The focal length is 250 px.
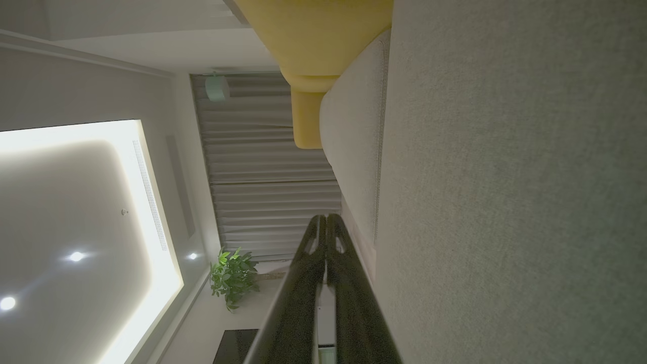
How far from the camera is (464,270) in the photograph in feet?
0.603

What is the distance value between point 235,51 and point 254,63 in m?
0.677

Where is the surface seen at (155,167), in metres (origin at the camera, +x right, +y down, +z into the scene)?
(-2.069, -0.432, 3.033)

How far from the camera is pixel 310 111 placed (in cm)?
272.6

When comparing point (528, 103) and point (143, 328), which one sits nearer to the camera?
point (528, 103)

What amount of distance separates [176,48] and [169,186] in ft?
6.295

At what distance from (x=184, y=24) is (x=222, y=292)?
312.7 cm

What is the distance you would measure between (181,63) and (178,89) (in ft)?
3.163

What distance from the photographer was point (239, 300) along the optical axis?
3464 mm

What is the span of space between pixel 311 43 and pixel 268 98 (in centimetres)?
308.0

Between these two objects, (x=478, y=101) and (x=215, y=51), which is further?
(x=215, y=51)

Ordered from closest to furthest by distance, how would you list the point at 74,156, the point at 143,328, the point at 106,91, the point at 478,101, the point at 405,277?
the point at 478,101, the point at 405,277, the point at 74,156, the point at 106,91, the point at 143,328

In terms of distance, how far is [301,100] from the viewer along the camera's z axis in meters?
2.674

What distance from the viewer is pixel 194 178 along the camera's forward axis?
12.590ft

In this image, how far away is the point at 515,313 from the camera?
0.141 metres

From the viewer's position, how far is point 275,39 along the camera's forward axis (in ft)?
2.347

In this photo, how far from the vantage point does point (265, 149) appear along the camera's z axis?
376.8 cm

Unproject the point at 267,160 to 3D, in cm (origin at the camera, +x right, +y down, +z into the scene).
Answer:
(-87.0, -63.9, 382.1)

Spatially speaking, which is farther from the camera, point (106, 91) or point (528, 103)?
point (106, 91)

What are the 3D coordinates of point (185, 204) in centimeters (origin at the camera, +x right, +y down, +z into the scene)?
(-208.0, 3.6, 371.8)

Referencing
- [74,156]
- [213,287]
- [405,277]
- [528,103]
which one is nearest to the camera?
[528,103]

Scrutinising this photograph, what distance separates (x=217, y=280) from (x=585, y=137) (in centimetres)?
392.0

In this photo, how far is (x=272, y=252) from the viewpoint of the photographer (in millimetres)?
4367
